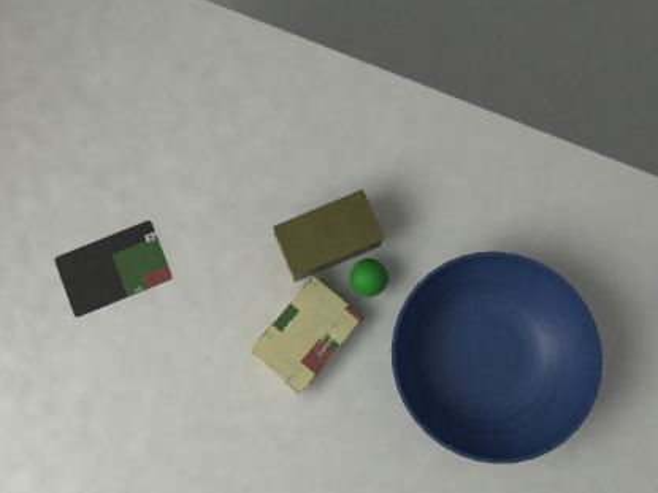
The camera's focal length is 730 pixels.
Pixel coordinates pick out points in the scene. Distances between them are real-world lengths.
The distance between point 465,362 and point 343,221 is 15.1 centimetres.
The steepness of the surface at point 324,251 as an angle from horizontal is 1°.
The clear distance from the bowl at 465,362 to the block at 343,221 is 4.2 centimetres.
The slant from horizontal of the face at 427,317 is 44°.
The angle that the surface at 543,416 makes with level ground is 51°.
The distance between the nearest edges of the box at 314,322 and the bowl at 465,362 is 3.2 centimetres.
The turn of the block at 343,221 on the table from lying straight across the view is 23°.
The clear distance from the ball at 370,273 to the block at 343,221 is 0.6 centimetres.
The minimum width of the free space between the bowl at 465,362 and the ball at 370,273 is 2.6 centimetres.
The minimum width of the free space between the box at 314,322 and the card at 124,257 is 8.8 centimetres.
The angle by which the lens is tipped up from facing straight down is 9°.
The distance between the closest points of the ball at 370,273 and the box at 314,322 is 1.2 centimetres.
